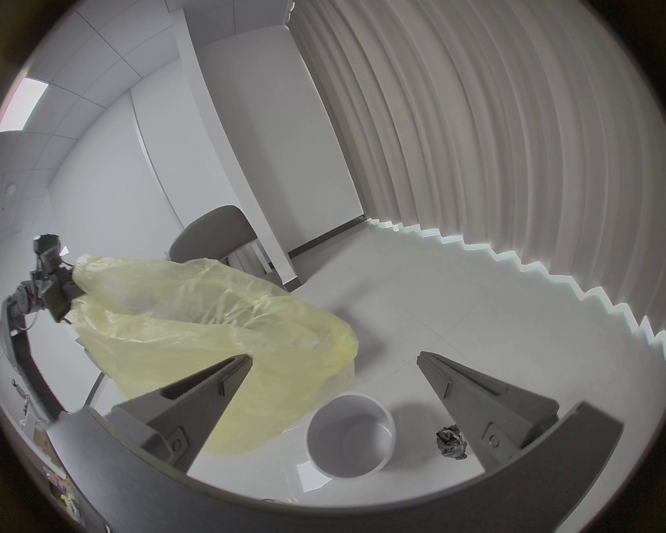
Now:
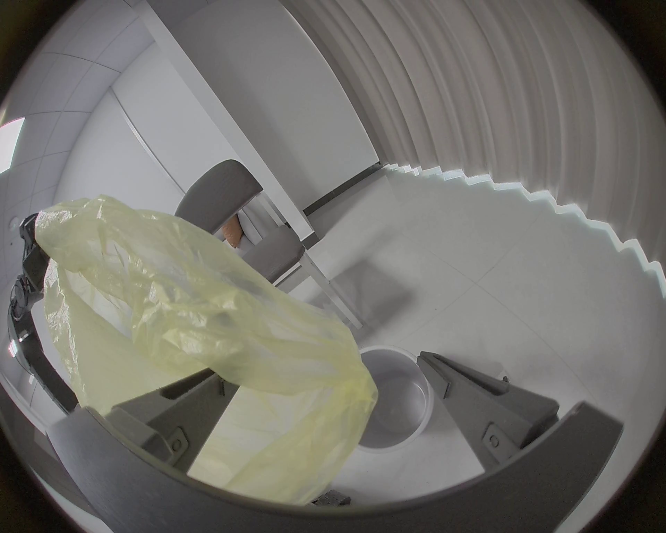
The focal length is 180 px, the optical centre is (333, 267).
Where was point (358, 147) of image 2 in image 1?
[344, 197]
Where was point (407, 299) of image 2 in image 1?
[379, 350]
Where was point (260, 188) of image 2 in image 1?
[255, 237]
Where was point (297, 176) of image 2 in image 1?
[286, 219]
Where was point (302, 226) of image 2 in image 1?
[286, 269]
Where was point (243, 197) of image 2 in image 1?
[238, 243]
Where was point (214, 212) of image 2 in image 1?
[209, 252]
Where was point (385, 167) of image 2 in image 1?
[368, 220]
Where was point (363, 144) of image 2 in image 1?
[349, 195]
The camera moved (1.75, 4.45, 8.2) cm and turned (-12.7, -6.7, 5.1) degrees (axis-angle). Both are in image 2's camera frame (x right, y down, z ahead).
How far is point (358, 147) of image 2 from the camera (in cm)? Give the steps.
Match in image 1: (344, 197)
Lens distortion: too large to triangulate
Estimated depth ≈ 179.3 cm
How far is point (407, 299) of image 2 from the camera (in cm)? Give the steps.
Match in image 1: (379, 350)
Lens distortion: small
Corrected for the turn = (379, 350) rotated by (12.7, 6.7, -5.1) degrees = (403, 303)
Parallax in x = 403 - 407 = -4 px, too small to triangulate
Estimated depth ≈ 69.9 cm
